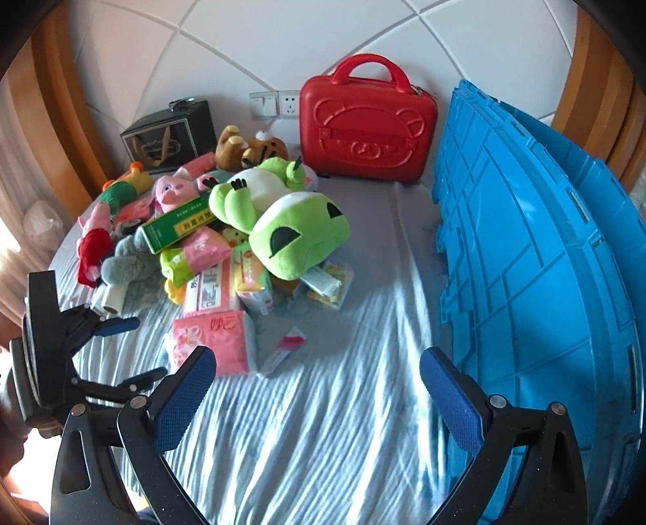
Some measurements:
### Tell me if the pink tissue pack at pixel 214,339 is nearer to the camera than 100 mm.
No

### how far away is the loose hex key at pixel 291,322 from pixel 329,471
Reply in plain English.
This photo doesn't show any loose hex key.

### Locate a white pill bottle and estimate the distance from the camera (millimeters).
The camera can't see the white pill bottle from here.

